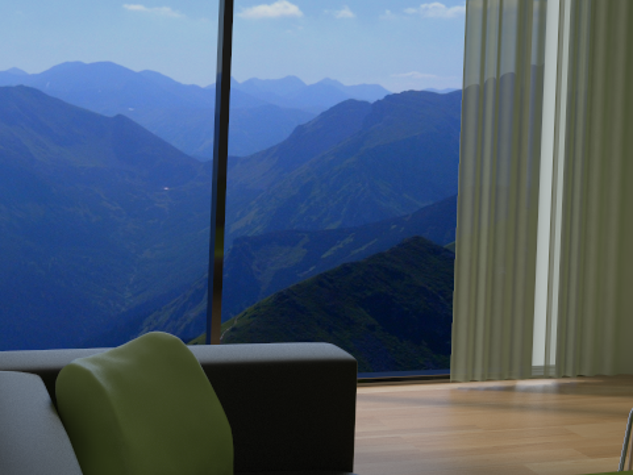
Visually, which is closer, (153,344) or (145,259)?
(153,344)

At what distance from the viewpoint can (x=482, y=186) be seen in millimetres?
5505

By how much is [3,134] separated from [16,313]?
65.0 inches

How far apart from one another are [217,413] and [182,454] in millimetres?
143

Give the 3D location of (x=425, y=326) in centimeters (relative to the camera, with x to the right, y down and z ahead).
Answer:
(109, 88, 1163)

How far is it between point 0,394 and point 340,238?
9.18 m

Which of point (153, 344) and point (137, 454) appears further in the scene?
point (153, 344)

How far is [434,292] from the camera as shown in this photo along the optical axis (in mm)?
11592

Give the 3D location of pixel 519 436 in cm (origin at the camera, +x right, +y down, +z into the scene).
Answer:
(81, 79, 470)

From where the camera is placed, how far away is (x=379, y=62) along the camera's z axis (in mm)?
11455

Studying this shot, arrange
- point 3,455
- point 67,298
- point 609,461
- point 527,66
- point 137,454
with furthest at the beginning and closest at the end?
1. point 67,298
2. point 527,66
3. point 609,461
4. point 137,454
5. point 3,455

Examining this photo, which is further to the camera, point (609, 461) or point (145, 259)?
point (145, 259)

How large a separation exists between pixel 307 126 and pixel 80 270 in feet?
8.34

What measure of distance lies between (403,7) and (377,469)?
7.83 meters

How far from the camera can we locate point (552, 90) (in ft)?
18.1

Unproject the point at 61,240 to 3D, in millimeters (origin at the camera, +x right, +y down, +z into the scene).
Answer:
(-2372, 12, 11181)

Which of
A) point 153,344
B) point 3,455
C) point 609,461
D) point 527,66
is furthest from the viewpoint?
point 527,66

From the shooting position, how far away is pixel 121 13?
11.1 meters

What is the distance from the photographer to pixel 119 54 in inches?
440

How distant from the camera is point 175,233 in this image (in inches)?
452

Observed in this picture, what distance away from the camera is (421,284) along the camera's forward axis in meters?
11.6

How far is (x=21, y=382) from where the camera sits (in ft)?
8.68

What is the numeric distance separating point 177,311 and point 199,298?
0.81ft
